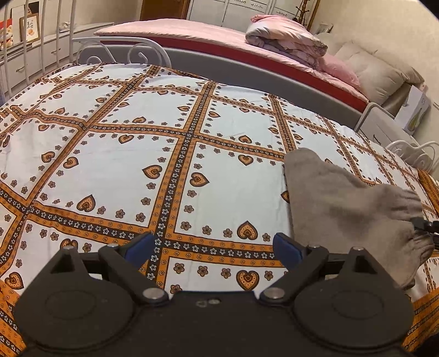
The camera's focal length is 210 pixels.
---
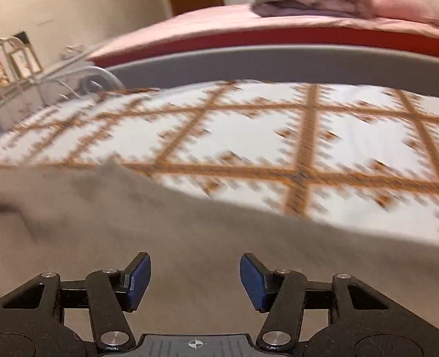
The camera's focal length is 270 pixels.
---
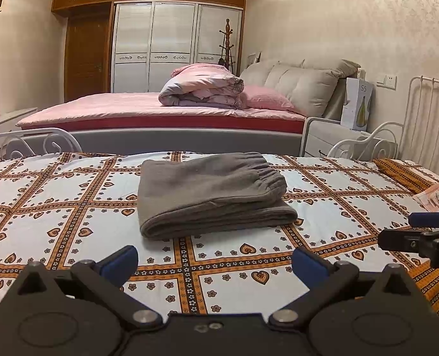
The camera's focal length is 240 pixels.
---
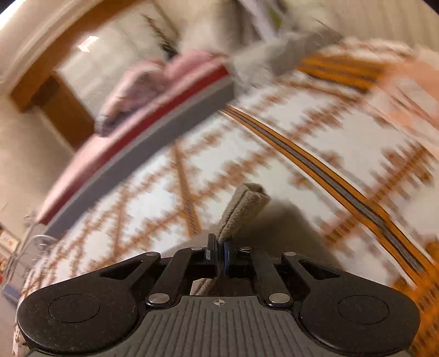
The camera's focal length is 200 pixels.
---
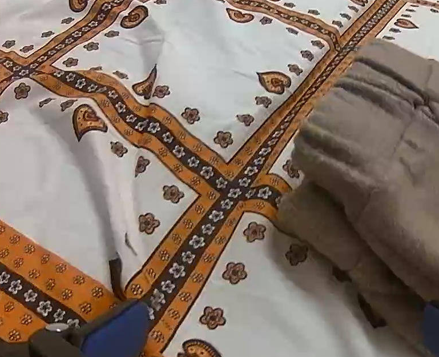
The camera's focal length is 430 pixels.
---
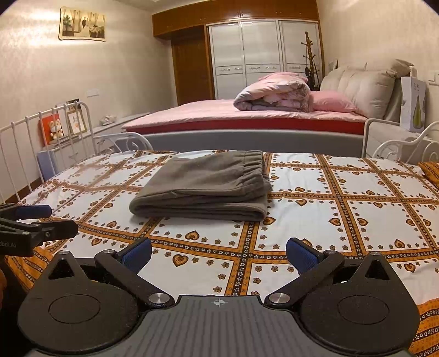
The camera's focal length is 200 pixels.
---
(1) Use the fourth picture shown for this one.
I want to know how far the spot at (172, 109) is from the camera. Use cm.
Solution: Estimated at 104.4 cm.
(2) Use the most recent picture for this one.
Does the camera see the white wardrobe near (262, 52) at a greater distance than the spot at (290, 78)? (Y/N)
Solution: Y
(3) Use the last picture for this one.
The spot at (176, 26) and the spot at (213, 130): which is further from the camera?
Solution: Probably the spot at (176, 26).
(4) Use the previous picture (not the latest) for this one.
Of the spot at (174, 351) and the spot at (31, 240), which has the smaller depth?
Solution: The spot at (174, 351) is the nearer one.
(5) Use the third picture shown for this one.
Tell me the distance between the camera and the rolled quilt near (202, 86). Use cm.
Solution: The rolled quilt near (202, 86) sits about 137.8 cm away.
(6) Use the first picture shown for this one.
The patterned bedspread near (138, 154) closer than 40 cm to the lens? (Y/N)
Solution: Y
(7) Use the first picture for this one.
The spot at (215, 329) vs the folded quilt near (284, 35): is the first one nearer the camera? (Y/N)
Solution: Y
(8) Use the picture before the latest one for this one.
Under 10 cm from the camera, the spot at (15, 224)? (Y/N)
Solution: N
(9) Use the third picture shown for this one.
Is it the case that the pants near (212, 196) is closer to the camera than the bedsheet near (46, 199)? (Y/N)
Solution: Y
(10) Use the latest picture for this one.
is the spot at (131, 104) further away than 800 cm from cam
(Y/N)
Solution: N
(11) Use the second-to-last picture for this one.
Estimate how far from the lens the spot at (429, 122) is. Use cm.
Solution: Roughly 19.7 cm from the viewpoint.
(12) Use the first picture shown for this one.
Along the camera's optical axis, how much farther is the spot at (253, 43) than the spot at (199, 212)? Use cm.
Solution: Just about 79.1 cm.
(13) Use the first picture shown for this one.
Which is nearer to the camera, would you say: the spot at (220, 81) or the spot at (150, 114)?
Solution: The spot at (150, 114) is the nearer one.
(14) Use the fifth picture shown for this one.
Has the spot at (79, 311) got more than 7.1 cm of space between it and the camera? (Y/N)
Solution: Y
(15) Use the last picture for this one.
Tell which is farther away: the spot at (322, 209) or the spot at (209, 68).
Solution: The spot at (209, 68), it's more distant.
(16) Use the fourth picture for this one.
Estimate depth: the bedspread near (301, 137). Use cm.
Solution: Approximately 33.6 cm.
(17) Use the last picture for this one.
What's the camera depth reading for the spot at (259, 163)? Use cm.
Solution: Roughly 43.8 cm.
